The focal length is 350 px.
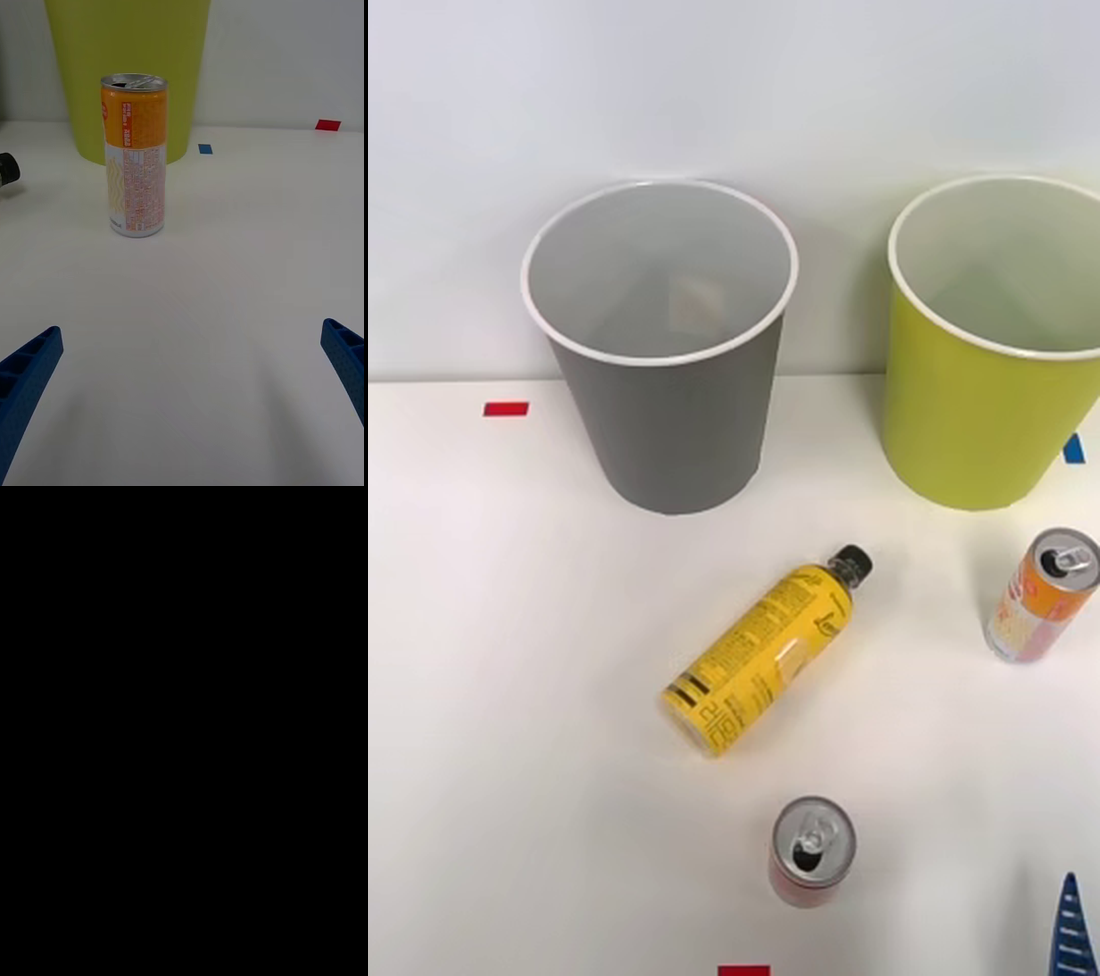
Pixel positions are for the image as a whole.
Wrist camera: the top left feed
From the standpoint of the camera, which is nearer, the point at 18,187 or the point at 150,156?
the point at 150,156

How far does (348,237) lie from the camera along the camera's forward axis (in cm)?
34.8

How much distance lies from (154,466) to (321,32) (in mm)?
605

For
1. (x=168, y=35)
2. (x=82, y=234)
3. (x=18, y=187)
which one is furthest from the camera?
(x=18, y=187)

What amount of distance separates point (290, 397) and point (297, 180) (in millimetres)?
307

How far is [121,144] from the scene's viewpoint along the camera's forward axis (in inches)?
10.66

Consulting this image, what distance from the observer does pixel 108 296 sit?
26.7 centimetres

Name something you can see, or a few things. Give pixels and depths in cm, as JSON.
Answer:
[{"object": "orange-and-white can", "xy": [135, 156], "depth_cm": 27.6}, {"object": "light green bin", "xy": [126, 43], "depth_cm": 35.0}]

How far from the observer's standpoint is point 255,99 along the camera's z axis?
22.86 inches

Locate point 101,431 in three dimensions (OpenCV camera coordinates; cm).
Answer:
(-4.3, 10.0, 18.9)

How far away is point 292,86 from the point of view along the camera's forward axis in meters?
0.571

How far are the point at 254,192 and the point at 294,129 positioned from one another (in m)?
0.269

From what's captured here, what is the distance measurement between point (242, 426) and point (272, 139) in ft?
1.558

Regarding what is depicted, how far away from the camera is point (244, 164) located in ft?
1.563

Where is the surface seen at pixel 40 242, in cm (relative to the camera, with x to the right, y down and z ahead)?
(-12.6, -0.1, 31.5)

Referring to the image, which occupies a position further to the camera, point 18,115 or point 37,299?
point 18,115

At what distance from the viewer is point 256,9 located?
49.8 cm

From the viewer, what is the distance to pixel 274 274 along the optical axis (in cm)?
29.7
